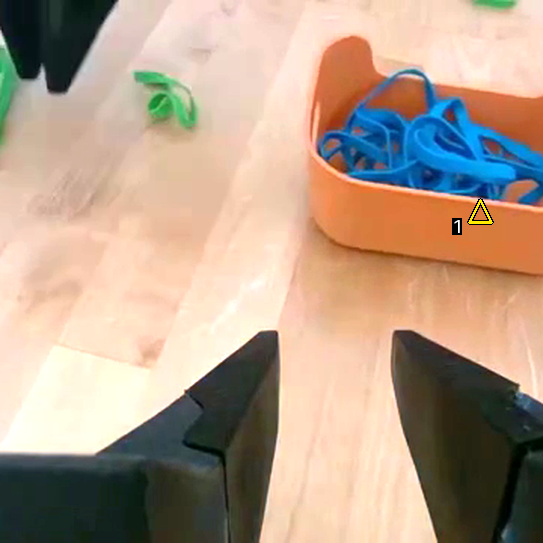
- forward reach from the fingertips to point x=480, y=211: 10.2cm
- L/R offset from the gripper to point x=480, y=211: Right: 6.7cm
